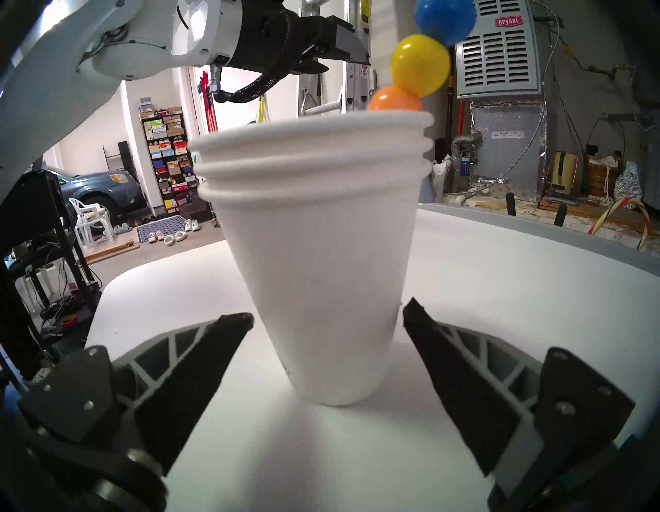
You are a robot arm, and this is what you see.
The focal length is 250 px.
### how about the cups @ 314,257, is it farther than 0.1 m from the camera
no

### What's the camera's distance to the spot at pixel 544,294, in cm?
about 16.9 cm

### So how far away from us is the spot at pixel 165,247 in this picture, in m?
about 2.926 m

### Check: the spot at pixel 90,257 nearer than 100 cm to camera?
no

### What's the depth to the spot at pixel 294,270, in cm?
about 7.4 cm

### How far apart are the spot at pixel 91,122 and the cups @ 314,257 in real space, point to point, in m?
about 7.105 m

